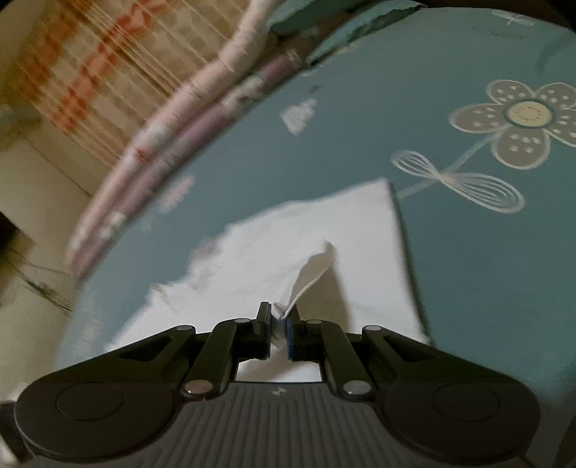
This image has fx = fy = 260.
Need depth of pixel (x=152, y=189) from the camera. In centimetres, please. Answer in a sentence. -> Pixel (x=152, y=189) sits 89.4 centimetres from the camera.
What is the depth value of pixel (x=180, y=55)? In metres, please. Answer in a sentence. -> Pixel (x=180, y=55) is at a depth of 1.634 metres.
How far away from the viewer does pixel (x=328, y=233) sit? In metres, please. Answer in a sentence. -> The depth of pixel (x=328, y=233) is 0.211 metres.
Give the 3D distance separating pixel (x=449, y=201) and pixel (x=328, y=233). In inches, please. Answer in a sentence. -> Pixel (x=449, y=201) and pixel (x=328, y=233) are 3.9 inches apart.
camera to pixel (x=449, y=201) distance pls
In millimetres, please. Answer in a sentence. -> From the lens, pixel (x=449, y=201) is about 161 millimetres away.
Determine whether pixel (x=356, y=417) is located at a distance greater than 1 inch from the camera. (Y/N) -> Y
